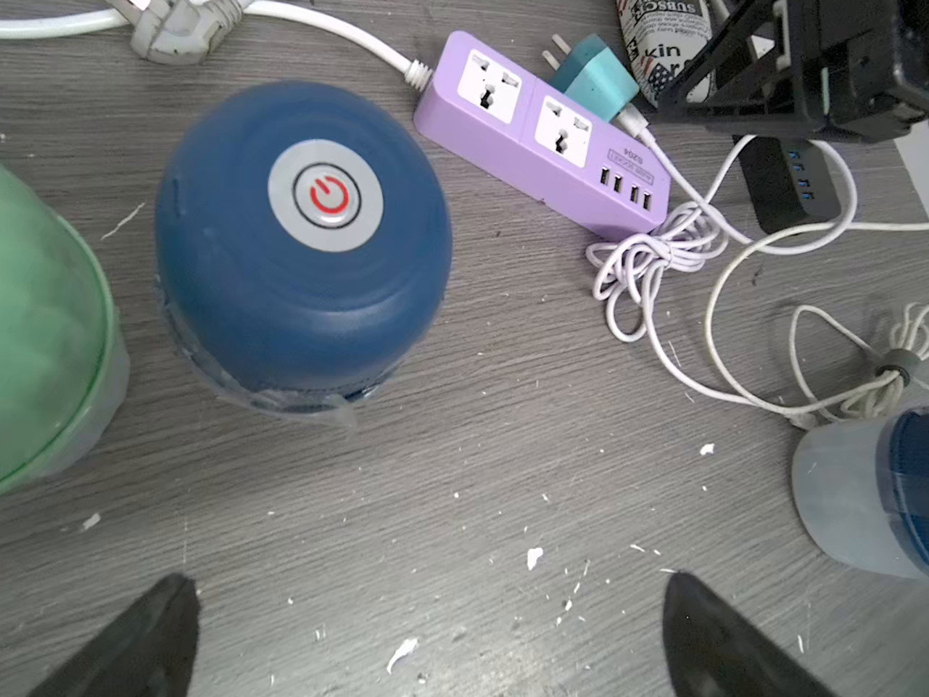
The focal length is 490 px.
Please tell me how long the purple power strip is. Measure in cm. Write numbers in words. sixteen centimetres
How far does the purple power strip lie from the point of view of this shot (cm)? Write numbers in words. twenty-six centimetres
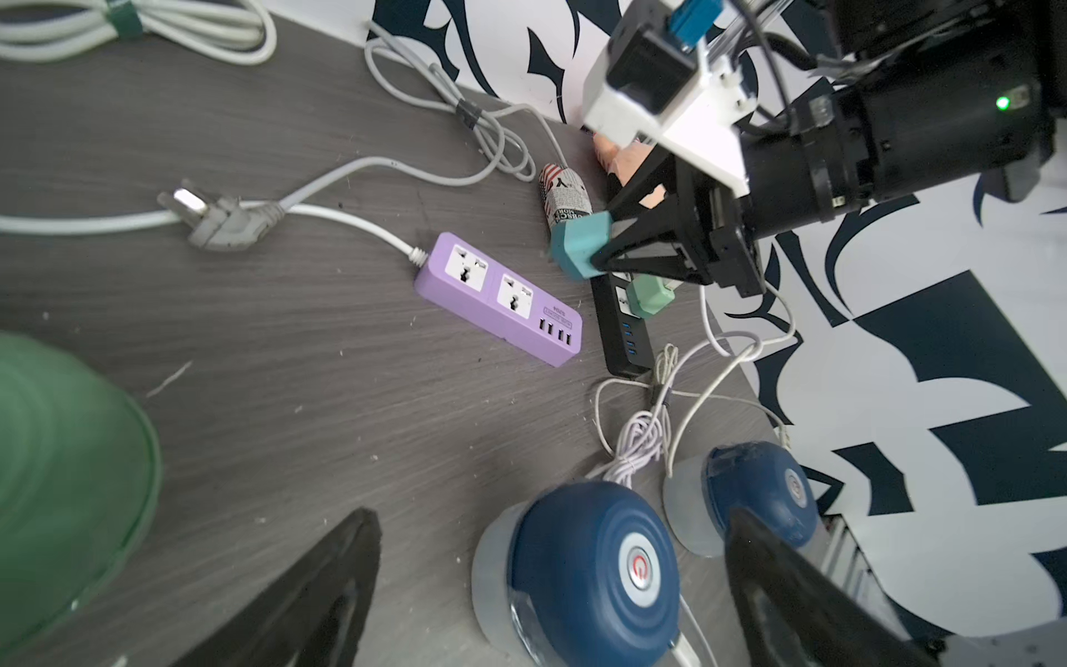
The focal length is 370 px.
How far does the purple power strip at pixel (x=468, y=283) lie from the point of view of this shot (cm)? Write numbers in words. thirty-one centimetres
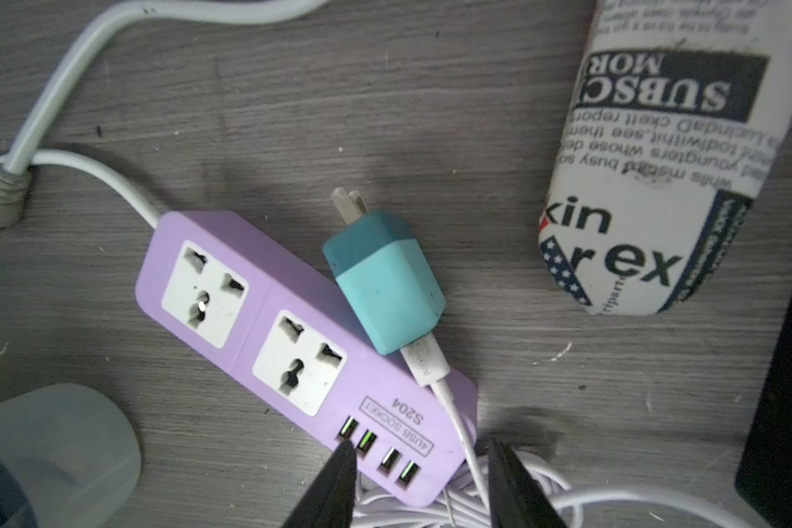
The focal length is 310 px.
How far does the purple power strip lie from the point of view of this shot (cm)? Write numbers in words. thirteen centimetres
